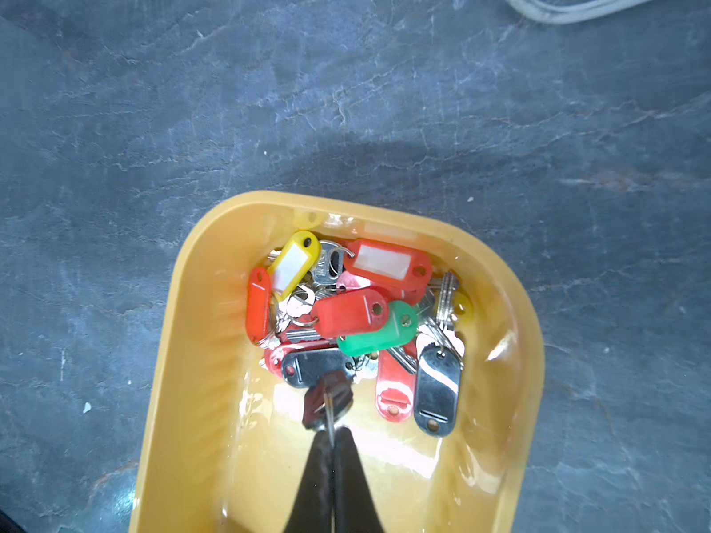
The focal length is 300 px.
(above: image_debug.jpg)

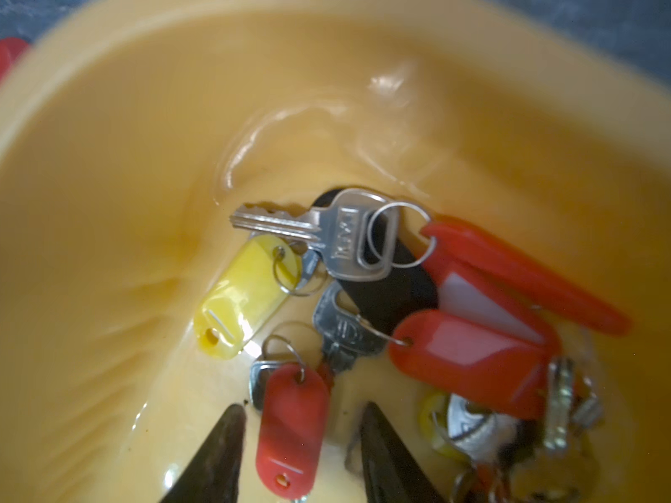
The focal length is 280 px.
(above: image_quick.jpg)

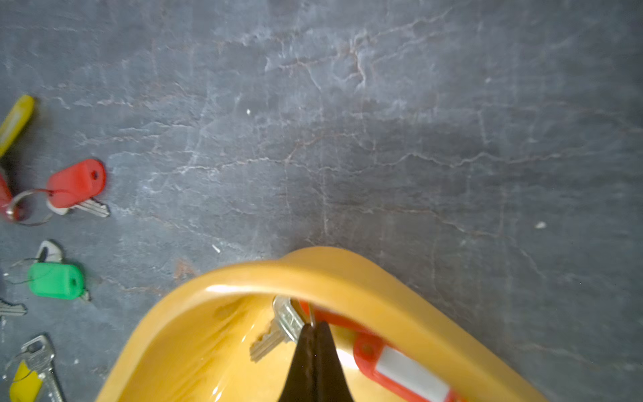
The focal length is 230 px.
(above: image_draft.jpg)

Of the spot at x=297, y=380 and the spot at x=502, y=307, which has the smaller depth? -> spot at x=297, y=380
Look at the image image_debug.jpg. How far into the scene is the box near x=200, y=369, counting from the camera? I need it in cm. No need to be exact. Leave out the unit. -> 17
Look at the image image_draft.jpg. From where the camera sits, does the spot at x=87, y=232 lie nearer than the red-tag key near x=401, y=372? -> no
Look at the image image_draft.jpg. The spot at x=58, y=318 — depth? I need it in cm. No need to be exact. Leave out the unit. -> 16
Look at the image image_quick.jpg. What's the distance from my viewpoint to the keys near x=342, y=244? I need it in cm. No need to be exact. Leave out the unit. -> 9
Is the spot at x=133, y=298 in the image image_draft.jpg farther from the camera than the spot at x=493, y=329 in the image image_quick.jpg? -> yes
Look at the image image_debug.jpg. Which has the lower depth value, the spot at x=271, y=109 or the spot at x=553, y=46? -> spot at x=553, y=46
